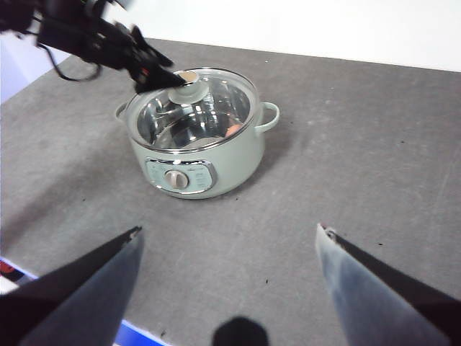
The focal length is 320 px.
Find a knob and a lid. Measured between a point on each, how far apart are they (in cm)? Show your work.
Knob: pixel (178, 180), depth ≈ 53.1 cm
Lid: pixel (196, 115), depth ≈ 66.9 cm
Gap in the image plane ≈ 13.1 cm
Depth gap = 66.9 − 53.1 = 13.8 cm
Straight-line distance = √(gap in the image plane² + depth gap²) = √(13.1² + 13.8²) = 19.0 cm
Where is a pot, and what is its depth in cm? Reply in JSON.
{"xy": [196, 132], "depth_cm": 68.7}
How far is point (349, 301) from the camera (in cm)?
10.6
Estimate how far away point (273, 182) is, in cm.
61.5
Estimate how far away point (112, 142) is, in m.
0.743
